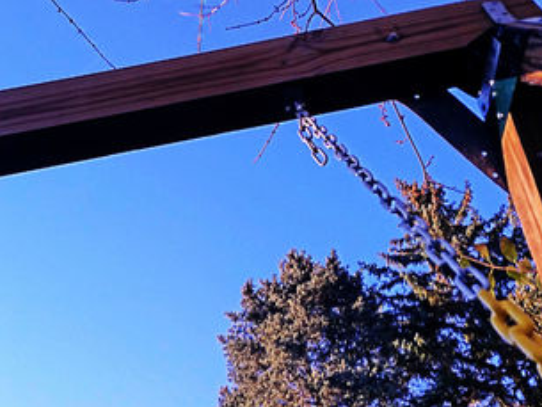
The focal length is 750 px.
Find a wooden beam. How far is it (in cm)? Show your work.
Position in the image: (461, 130)
Endpoints: (420, 95), (505, 185)
Size in pixels = √((505 - 420)² + (185 - 95)²) = 124 px
True size ≈ 27.1 cm
Distance = focal length · true size / size in pixels = 750 · 27.1 / 124 = 163.9 cm
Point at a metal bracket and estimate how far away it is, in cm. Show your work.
Position in the image: (498, 66)
Endpoints: (500, 134), (502, 2)
Size in pixels = √((502 - 500)² + (134 - 2)²) = 132 px
True size ≈ 26.9 cm
Distance = focal length · true size / size in pixels = 750 · 26.9 / 132 = 152.8 cm
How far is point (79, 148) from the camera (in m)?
1.654
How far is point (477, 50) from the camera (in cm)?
156.3
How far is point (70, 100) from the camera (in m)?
1.612
